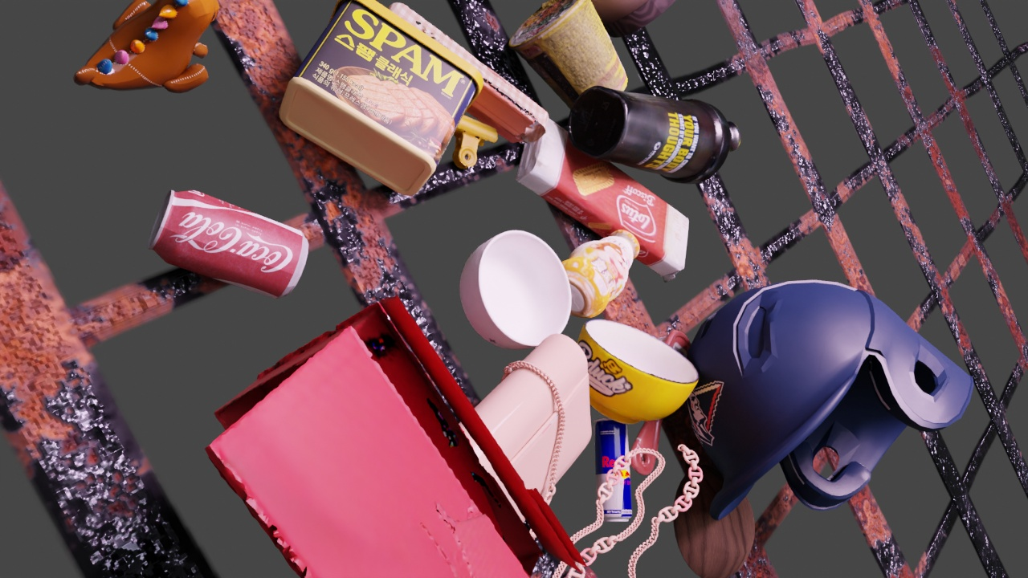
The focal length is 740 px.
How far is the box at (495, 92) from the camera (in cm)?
68.6
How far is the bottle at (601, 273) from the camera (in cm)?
73.4
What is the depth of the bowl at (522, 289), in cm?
66.3
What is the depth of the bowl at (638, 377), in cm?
70.1
